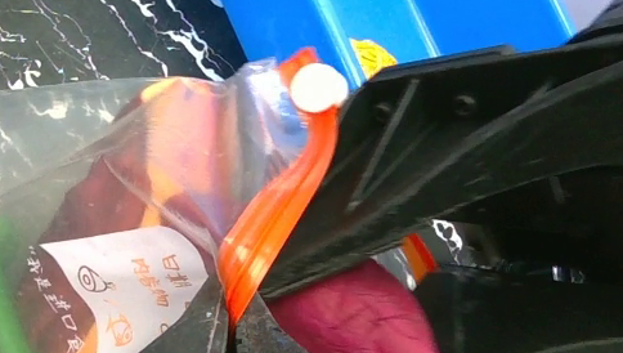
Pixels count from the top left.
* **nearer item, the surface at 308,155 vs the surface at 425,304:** The surface at 308,155.
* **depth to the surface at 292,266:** 14.7 cm.
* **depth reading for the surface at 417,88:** 16.5 cm.
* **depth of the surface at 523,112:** 13.2 cm.
